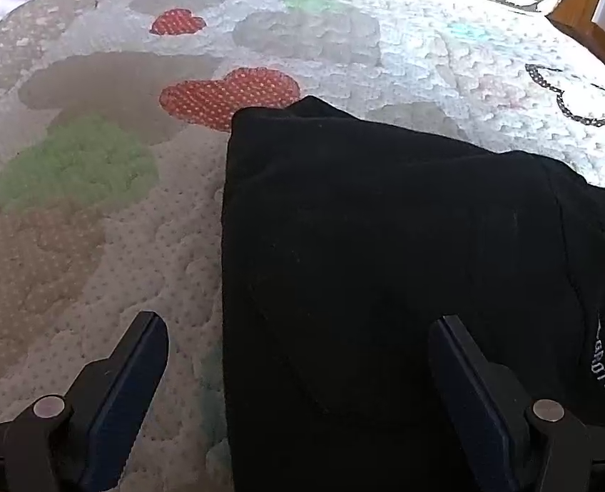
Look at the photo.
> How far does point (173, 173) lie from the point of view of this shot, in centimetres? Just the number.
21.9
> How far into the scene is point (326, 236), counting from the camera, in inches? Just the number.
5.8
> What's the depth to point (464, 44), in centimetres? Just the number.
36.1
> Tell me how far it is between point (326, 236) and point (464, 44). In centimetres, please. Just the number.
31.8
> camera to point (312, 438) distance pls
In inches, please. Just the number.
4.4
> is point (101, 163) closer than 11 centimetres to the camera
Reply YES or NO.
NO
